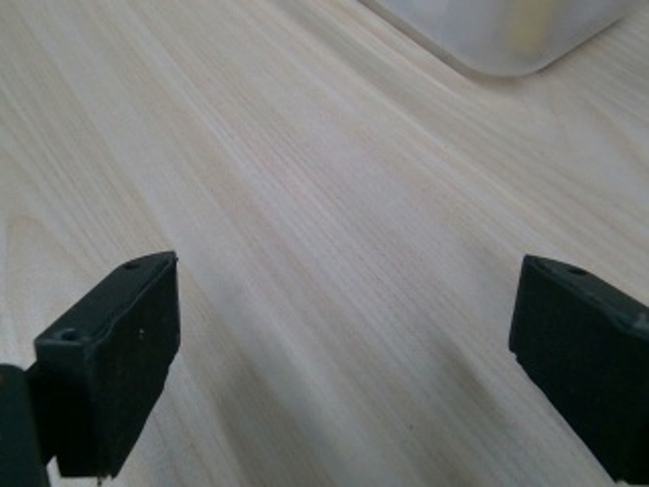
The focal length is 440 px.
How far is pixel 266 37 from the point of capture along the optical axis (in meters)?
0.183

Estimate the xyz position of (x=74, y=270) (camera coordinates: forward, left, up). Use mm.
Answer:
(129, 76, -8)

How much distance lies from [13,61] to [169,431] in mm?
167

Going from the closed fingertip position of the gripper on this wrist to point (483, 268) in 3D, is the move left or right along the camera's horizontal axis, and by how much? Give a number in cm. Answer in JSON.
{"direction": "right", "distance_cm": 4.4}

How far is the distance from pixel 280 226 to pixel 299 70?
7.3cm

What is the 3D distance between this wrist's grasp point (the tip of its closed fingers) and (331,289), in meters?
0.017

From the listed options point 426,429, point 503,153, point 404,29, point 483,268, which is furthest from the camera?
point 404,29

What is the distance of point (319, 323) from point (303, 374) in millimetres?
15

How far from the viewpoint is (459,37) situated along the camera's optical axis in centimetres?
16.1

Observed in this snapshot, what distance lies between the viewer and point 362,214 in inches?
5.54

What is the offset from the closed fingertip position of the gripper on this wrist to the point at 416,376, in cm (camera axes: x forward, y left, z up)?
(0.3, -2.1, -2.8)

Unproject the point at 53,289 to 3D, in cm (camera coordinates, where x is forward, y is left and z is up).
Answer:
(12.6, 8.0, -1.4)

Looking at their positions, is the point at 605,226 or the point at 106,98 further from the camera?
the point at 106,98

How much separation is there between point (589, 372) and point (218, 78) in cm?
15.5

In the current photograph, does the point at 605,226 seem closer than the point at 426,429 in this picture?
No

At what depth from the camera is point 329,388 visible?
0.374 feet

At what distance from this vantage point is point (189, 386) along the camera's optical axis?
113 mm

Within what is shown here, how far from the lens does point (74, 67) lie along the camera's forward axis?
0.174 m

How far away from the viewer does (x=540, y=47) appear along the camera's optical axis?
157mm

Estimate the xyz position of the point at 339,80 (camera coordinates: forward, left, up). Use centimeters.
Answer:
(17.1, -0.6, 6.3)

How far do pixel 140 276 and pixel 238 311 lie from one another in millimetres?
47

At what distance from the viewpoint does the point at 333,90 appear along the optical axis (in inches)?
6.63

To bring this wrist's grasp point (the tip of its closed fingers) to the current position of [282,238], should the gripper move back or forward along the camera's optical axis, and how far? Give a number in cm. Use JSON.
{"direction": "forward", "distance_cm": 2.3}

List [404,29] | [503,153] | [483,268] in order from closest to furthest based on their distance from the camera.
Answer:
[483,268] < [503,153] < [404,29]

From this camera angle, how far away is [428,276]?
0.131 metres

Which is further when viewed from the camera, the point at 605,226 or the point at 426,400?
the point at 605,226

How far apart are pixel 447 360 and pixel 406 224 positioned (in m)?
0.043
